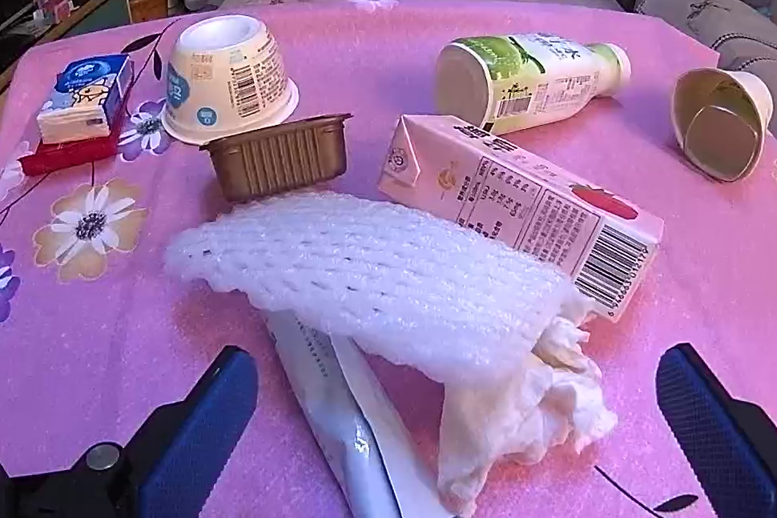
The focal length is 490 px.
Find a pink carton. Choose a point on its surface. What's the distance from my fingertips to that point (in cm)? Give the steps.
Where the fingertips would meet: at (450, 346), depth ≈ 13.1 cm
Pink carton: at (520, 203), depth ≈ 18.8 cm
Ahead = object depth − fingertip depth = 18.8 − 13.1 = 5.7 cm
Right of the fingertips ≈ 2.7 cm
Down from the fingertips ≈ -4.0 cm
Total distance = √(ahead² + right² + down²) = √(5.7² + 2.7² + (-4.0)²) = 7.5 cm
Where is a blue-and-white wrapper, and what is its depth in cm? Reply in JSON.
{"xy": [376, 459], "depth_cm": 13.6}
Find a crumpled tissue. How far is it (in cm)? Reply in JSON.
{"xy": [520, 427], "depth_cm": 14.2}
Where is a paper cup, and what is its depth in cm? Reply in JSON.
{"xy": [724, 123], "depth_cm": 27.8}
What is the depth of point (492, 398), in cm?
14.0
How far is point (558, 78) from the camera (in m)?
0.272
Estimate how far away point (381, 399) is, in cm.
14.7
